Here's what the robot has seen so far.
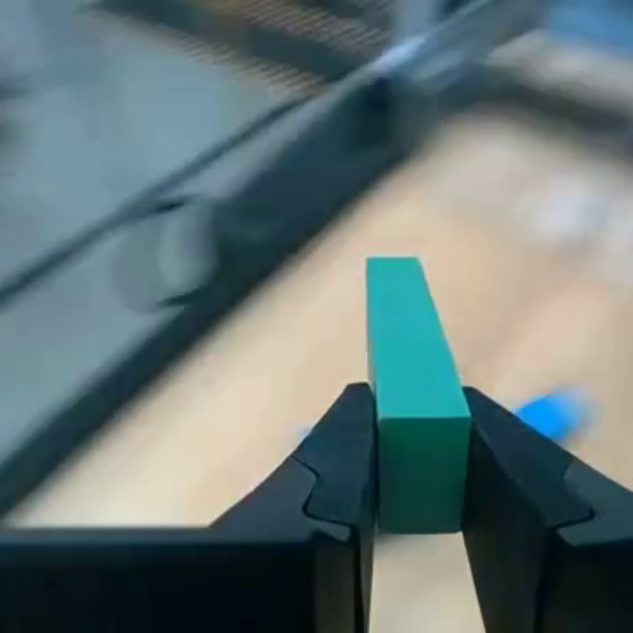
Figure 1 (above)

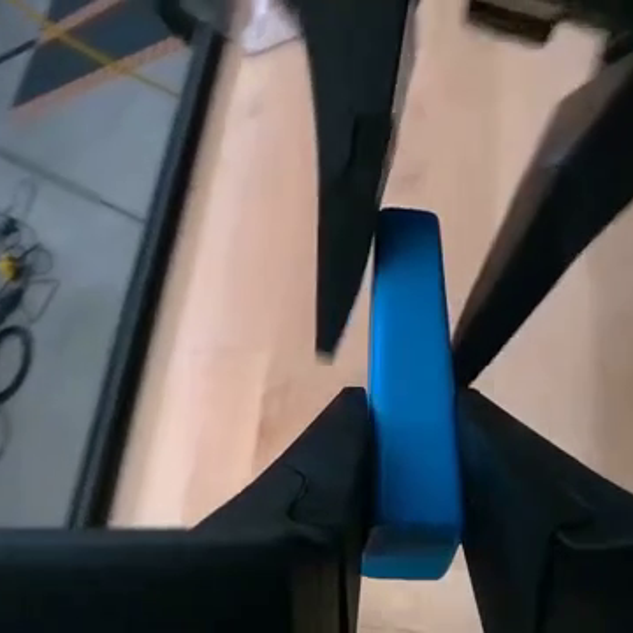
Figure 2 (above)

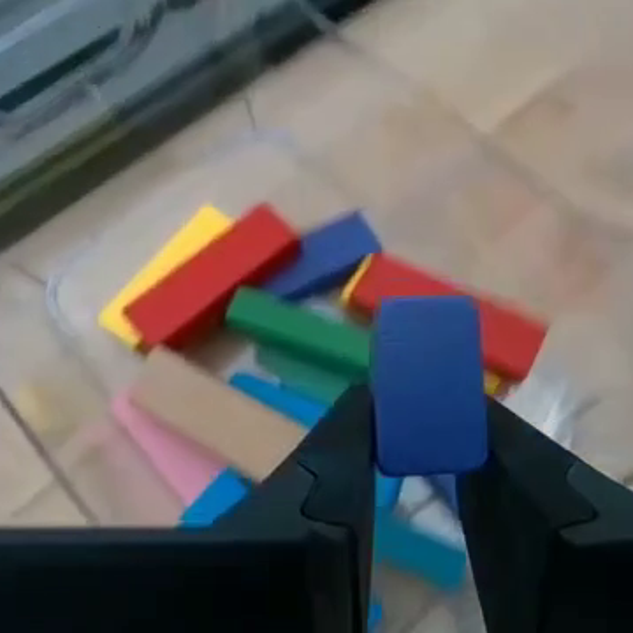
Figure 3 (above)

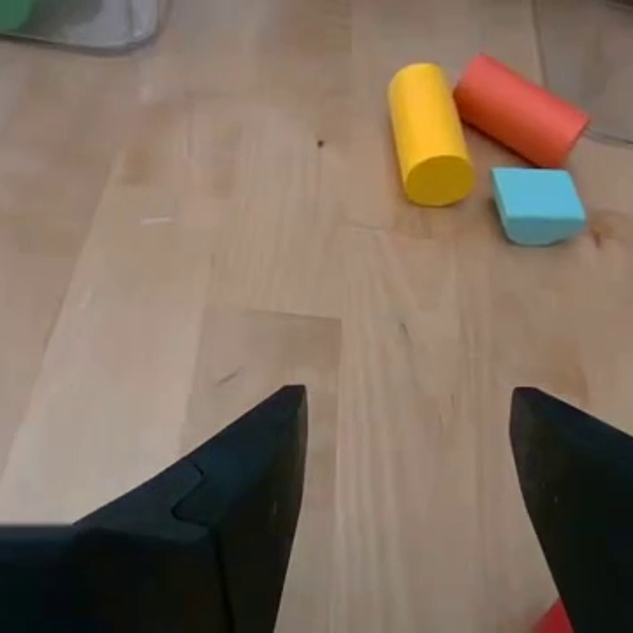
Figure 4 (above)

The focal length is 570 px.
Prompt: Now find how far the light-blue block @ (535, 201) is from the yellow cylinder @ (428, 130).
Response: Just about 53 millimetres.

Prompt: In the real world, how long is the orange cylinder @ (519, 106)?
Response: Roughly 61 millimetres.

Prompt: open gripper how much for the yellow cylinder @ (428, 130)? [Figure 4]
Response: It measures about 28 millimetres.

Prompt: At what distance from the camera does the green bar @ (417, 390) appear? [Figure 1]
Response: 93 millimetres from the camera.

